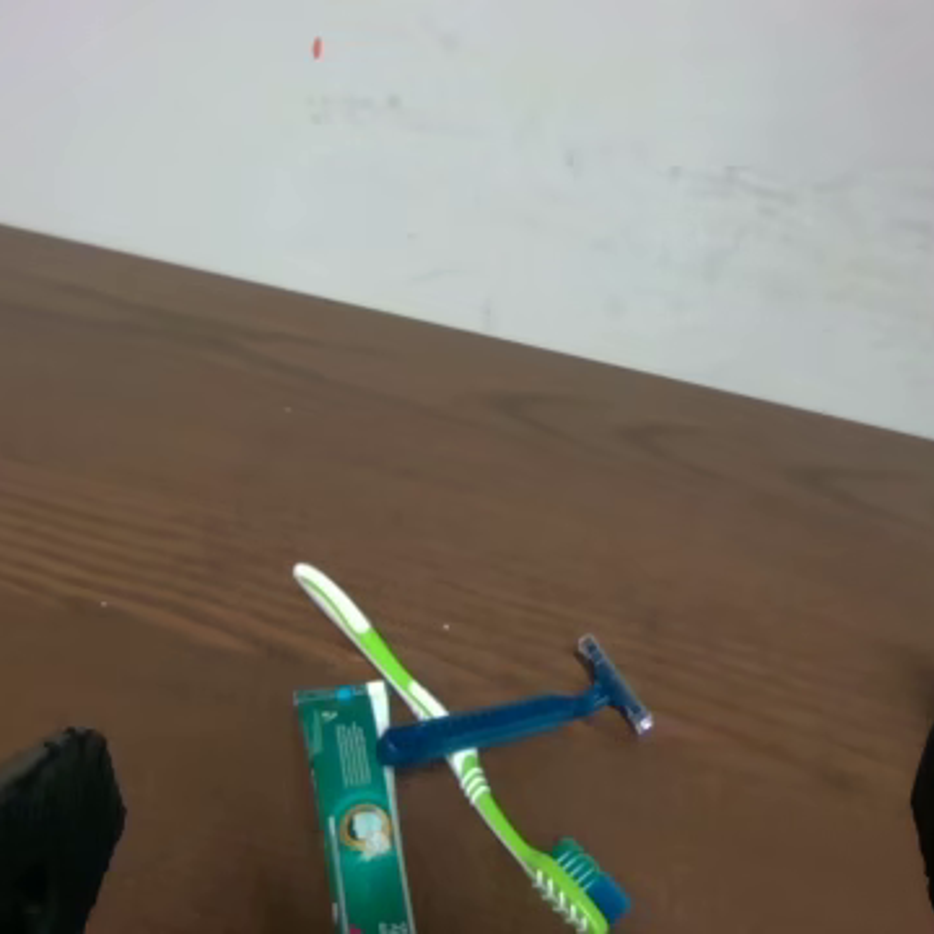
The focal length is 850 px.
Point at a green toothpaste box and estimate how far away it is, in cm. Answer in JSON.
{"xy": [343, 712], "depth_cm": 29.3}
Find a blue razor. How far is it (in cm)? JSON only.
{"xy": [424, 740], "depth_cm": 28.5}
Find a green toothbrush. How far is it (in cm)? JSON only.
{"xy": [551, 870], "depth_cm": 25.9}
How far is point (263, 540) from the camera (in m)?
0.381
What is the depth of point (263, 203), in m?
0.594
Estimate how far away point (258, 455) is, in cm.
43.7
